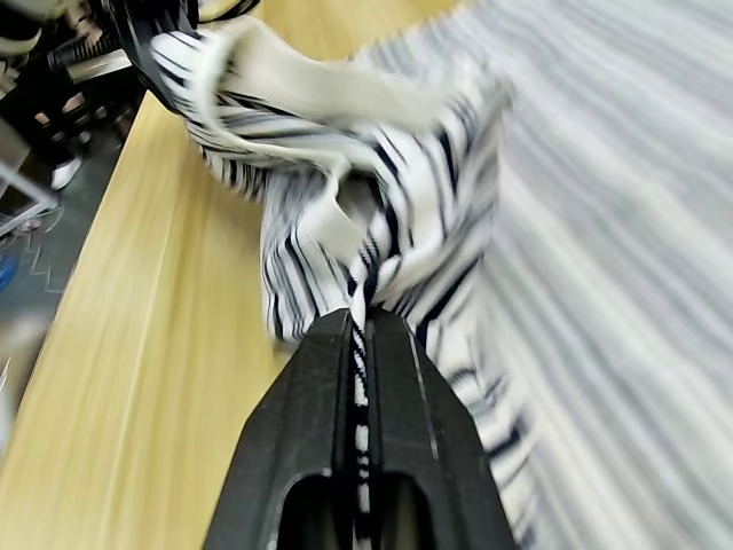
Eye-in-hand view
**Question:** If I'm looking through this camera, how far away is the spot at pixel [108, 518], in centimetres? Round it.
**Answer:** The camera is separated from the spot at pixel [108, 518] by 15 cm.

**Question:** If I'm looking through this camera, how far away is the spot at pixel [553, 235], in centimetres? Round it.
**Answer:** The camera is separated from the spot at pixel [553, 235] by 14 cm.

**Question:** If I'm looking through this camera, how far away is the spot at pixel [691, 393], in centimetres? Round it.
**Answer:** The camera is separated from the spot at pixel [691, 393] by 10 cm.

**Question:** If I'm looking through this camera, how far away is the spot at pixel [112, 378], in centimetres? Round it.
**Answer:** The camera is separated from the spot at pixel [112, 378] by 19 cm.

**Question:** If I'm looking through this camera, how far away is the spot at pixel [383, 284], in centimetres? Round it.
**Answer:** The camera is separated from the spot at pixel [383, 284] by 9 cm.

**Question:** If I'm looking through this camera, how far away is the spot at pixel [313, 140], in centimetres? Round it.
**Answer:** The camera is separated from the spot at pixel [313, 140] by 13 cm.

